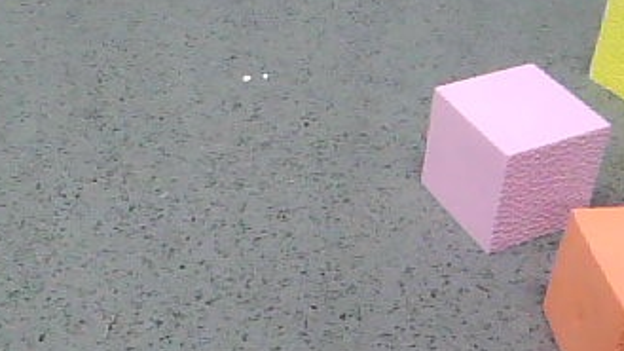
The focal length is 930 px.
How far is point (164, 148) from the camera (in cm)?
50.2
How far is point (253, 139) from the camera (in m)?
0.514
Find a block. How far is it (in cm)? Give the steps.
Position in the image: (514, 150)
Edges: (445, 208), (570, 92)
Size in pixels = sqrt((570 - 445)^2 + (208 - 92)^2) = 171 px
True size: about 8.3 cm
Distance = focal length * true size / size in pixels = 930 * 8.3 / 171 = 45.1 cm
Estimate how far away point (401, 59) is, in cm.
59.2
